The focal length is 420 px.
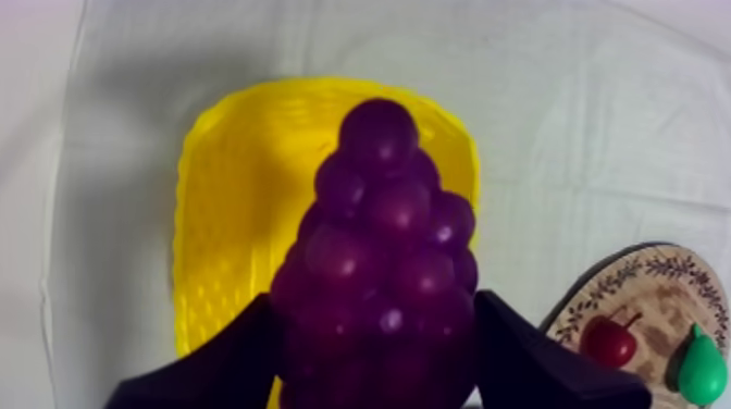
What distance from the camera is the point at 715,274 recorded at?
371 millimetres

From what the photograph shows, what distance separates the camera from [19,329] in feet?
1.162

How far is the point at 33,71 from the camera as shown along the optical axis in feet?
1.138

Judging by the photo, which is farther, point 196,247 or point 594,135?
point 594,135

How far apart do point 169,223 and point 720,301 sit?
0.632m

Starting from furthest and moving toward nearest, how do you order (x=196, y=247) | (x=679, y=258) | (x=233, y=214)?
(x=679, y=258)
(x=233, y=214)
(x=196, y=247)

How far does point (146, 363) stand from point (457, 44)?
0.439 metres

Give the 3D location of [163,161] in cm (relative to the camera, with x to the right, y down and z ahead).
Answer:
(-18.9, -4.4, 36.1)

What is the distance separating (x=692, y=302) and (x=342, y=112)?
1.472ft

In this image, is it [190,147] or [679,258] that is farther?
[679,258]

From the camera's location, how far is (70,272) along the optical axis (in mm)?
358

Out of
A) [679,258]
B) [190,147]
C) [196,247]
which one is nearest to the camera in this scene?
[190,147]

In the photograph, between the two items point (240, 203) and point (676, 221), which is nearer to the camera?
point (240, 203)

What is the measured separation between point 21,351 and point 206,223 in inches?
13.57

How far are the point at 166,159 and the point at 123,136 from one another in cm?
5.7

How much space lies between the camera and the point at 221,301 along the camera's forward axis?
0.312 m

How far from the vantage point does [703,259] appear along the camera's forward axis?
383mm

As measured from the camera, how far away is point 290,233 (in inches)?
14.33

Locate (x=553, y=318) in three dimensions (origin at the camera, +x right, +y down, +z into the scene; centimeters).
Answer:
(18.6, 10.9, 37.7)

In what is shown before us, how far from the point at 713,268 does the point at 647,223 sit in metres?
0.138

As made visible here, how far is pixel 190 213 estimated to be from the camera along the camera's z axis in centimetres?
25.9

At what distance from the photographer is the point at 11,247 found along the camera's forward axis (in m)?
0.352

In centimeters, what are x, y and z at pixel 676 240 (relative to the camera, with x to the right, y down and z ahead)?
(35.3, 3.7, 38.1)
